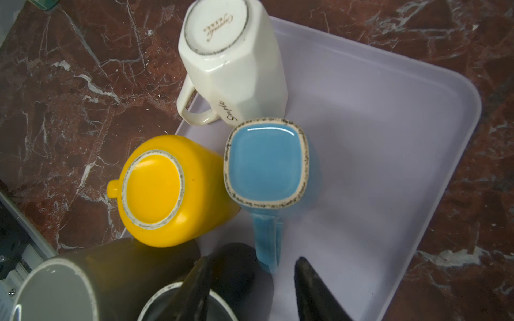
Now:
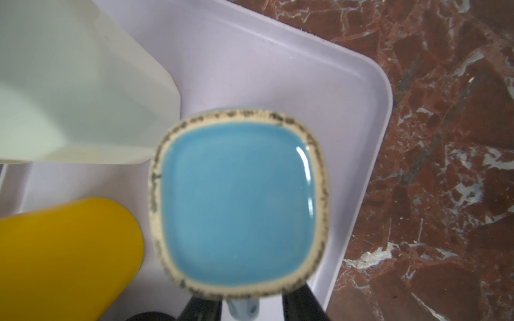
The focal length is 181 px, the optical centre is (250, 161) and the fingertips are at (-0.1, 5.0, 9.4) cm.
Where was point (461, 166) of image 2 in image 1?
out of view
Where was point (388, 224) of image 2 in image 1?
[476, 227]
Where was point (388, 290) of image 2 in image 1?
[475, 299]
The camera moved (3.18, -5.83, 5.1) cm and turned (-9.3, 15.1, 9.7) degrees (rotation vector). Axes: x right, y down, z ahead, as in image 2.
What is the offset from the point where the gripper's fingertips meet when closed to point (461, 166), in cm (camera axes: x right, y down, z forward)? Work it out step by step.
Match in image 1: out of view, so can't triangulate
Depth ≈ 16.0 cm
Right of the camera = (x - centre x) × depth / focal length = (461 - 250) × 16.0 / 181 = 18.7 cm
Down from the camera = (y - centre y) × depth / focal length = (166 - 161) × 16.0 / 181 = 0.4 cm
Offset = (right, down, depth) - fingertips = (18.7, 0.4, 16.0) - (-0.1, 5.0, 9.4) = (18.8, -4.6, 6.6) cm
Between the fingers? no
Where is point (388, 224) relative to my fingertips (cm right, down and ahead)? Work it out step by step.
Match in image 1: (476, 227)
Lens distortion: small
Without the rotation = (476, 227) rotated by (9.3, -15.1, -9.7) degrees = (382, 159)
Disparity in y = 159 - 224 = -65 px
Pixels from centre = 159 - 161 = -2 px
Depth = (focal length × move down - pixels from centre × move ahead) / disparity = (181 × (-5.83) - (-2) × 5.1) / (-65) = (-1055.23 - (-10.2)) / (-65) = -1045.03 / (-65) = 16.1 cm
Right of the camera ≈ 12.3 cm
Down from the camera ≈ 5.3 cm
Offset = (right, down, depth) - fingertips = (12.3, 5.3, 16.1) - (-0.1, 5.0, 9.4) = (12.4, 0.3, 6.7) cm
Between the fingers? no
